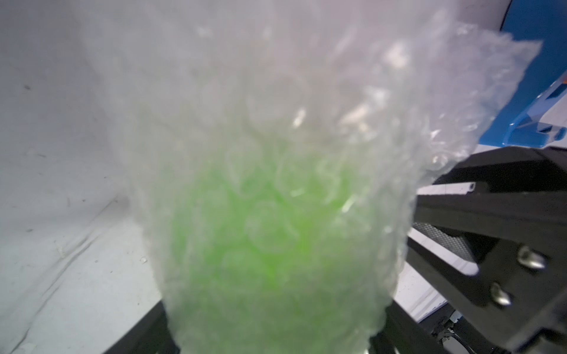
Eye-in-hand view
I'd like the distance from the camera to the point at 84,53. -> 3.1 inches from the camera.
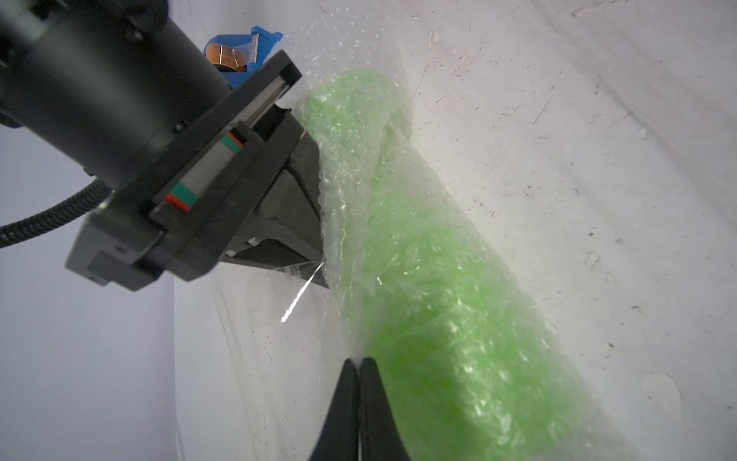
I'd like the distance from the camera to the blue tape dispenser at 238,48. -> 10.7 inches from the camera.
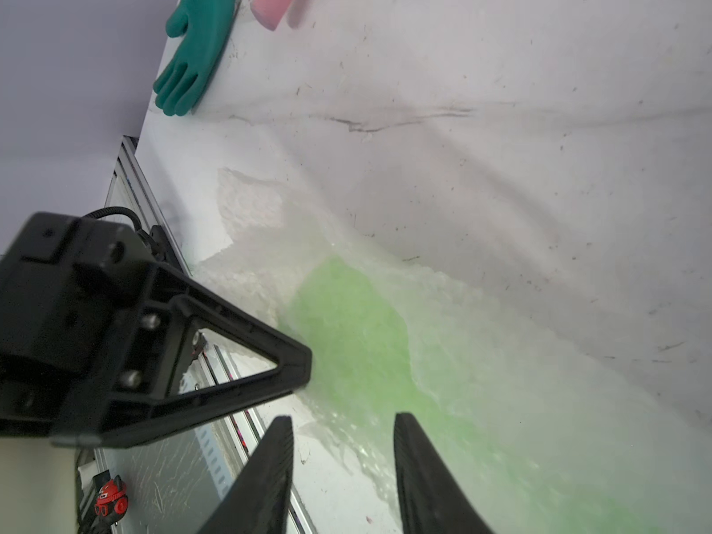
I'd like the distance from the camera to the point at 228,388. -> 5.0 inches from the camera.
